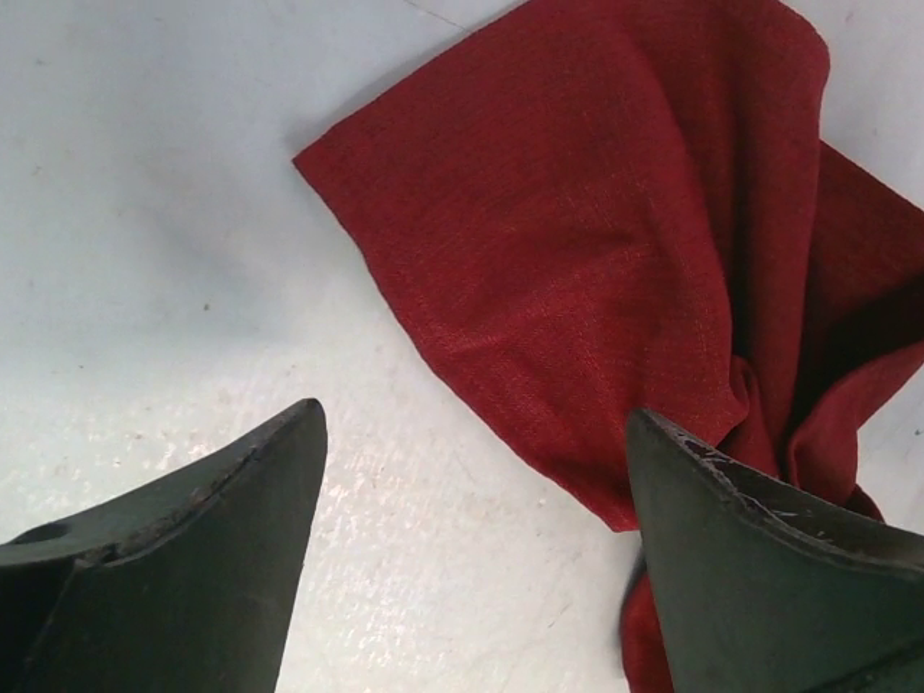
how far is the red cloth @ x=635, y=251 away from the gripper tips
Options: 3.2 inches | 5.5 inches | 1.9 inches | 9.5 inches
3.2 inches
